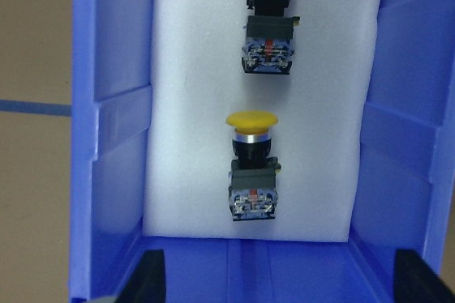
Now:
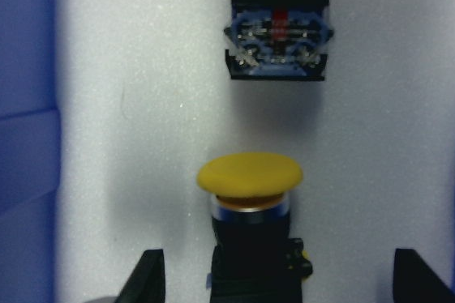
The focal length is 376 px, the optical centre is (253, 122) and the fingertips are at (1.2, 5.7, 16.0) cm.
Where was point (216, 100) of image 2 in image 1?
[235, 83]
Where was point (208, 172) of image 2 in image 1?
[231, 117]
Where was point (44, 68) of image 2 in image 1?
[147, 63]
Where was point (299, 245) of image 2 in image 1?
[275, 159]
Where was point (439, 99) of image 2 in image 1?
[351, 85]
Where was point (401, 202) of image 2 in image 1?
[331, 140]
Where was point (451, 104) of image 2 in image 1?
[358, 88]
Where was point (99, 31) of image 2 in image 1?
[175, 44]
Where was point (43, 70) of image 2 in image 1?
[147, 64]
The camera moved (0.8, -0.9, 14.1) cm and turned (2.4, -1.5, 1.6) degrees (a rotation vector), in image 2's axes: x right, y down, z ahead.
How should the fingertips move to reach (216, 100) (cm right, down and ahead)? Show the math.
Same point in image 1: (235, 83)
Lens distortion: small
Without the rotation = (235, 83) rotated by (-2.4, 1.5, -1.6) degrees = (244, 99)
Disparity in x = 244 − 216 = 28 px
Pixels from centre = 244 − 253 = -9 px
Depth = (focal length × move right − pixels from centre × move ahead) / disparity = (376 × 0.8 − (-9) × 14.1) / 28 = (300.8 − (-126.9)) / 28 = 427.7 / 28 = 15.3 cm
Right of the camera = (x − centre x) × depth / focal length = (216 − 253) × 15.3 / 376 = -1.5 cm
Down from the camera = (y − centre y) × depth / focal length = (100 − 122) × 15.3 / 376 = -0.9 cm
From the fingertips = (right, down, depth) − fingertips = (-1.5, -0.9, 15.3) − (1.2, 5.7, 16.0) = (-2.7, -6.6, -0.7) cm
Between the fingers? no
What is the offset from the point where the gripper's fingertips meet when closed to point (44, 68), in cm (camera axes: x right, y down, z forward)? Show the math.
Same point in image 1: (147, 63)
Lens distortion: small
Without the rotation = (147, 63) rotated by (-2.4, 1.5, -1.6) degrees = (157, 82)
Disparity in x = 157 − 44 = 113 px
Pixels from centre = 157 − 253 = -96 px
Depth = (focal length × move right − pixels from centre × move ahead) / disparity = (376 × 0.8 − (-96) × 14.1) / 113 = (300.8 − (-1353.6)) / 113 = 1654.4 / 113 = 14.6 cm
Right of the camera = (x − centre x) × depth / focal length = (44 − 253) × 14.6 / 376 = -8.1 cm
Down from the camera = (y − centre y) × depth / focal length = (68 − 122) × 14.6 / 376 = -2.1 cm
From the fingertips = (right, down, depth) − fingertips = (-8.1, -2.1, 14.6) − (1.2, 5.7, 16.0) = (-9.3, -7.8, -1.4) cm
Between the fingers? no
